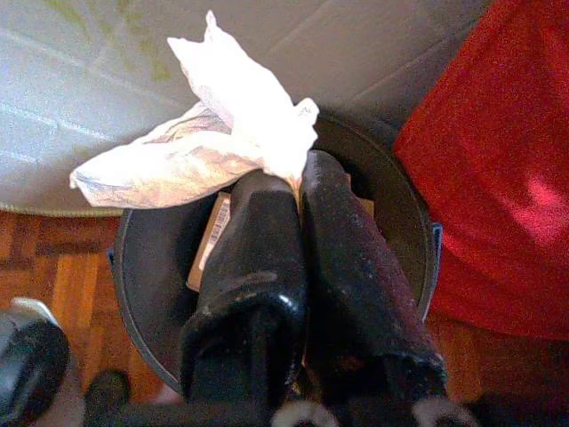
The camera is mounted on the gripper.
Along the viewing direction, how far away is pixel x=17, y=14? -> 25.6 cm
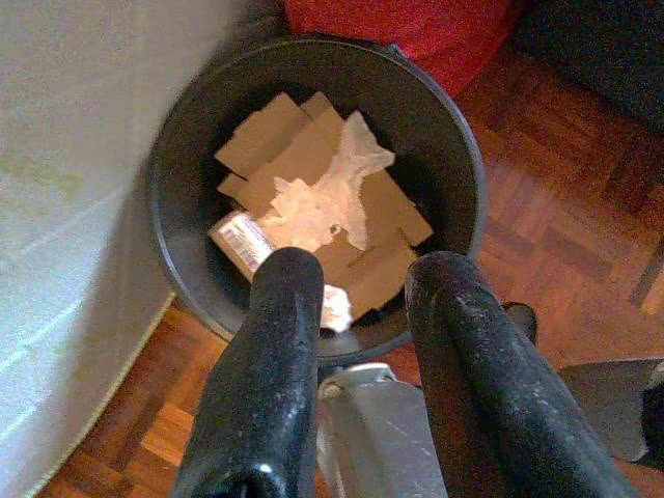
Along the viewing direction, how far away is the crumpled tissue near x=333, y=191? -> 49.9 cm
